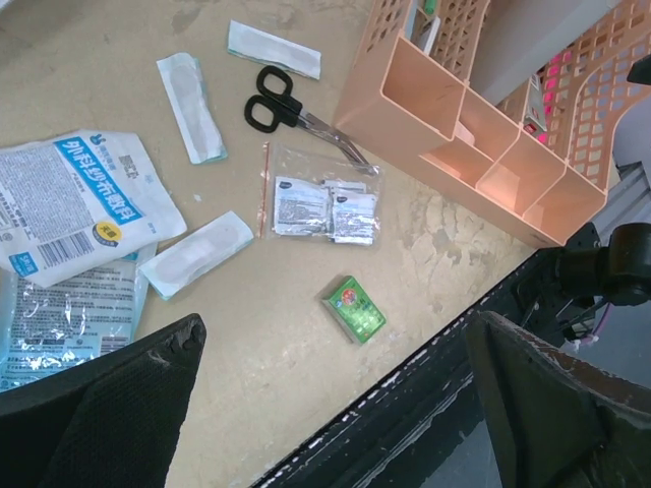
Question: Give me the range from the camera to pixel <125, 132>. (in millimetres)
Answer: 342 millimetres.

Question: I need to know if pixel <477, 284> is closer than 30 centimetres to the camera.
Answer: No.

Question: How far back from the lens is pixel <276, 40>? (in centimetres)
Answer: 41.5 centimetres.

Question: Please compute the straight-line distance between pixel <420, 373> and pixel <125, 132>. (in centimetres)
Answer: 34.9 centimetres.

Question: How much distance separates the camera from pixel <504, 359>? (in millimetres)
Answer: 121 millimetres.

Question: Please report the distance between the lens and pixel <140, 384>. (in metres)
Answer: 0.107 metres.

